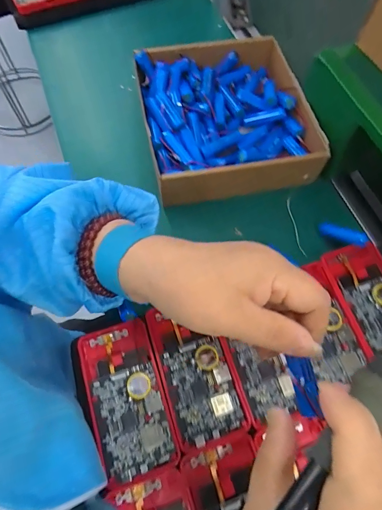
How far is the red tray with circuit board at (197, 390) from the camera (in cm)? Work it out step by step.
Edge pixels: (153, 309), (194, 450)
Real size ≈ 13.1 cm
Size in pixels = √((194 - 153)² + (450 - 309)²) = 147 px
Focal length ≈ 340 px
Distance from the camera = focal length · real size / size in pixels = 340 · 13.1 / 147 = 30.3 cm
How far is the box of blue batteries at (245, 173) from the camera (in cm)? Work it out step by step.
Edge pixels: (153, 167), (326, 137)
Real size ≈ 21.6 cm
Size in pixels = √((326 - 153)² + (167 - 137)²) = 176 px
Distance from the camera = focal length · real size / size in pixels = 340 · 21.6 / 176 = 41.7 cm
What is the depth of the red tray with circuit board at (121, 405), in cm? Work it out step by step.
Edge pixels: (105, 329), (145, 475)
Real size ≈ 12.9 cm
Size in pixels = √((145 - 105)² + (475 - 329)²) = 151 px
Distance from the camera = focal length · real size / size in pixels = 340 · 12.9 / 151 = 29.0 cm
